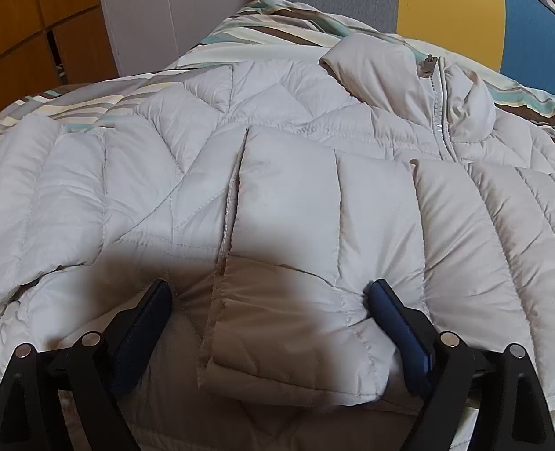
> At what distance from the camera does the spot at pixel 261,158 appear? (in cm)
around 11.0 cm
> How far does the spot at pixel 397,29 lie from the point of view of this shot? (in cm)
around 55.9 cm
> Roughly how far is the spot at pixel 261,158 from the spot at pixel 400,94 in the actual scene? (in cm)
around 12.3 cm
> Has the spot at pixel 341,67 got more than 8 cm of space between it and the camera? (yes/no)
yes
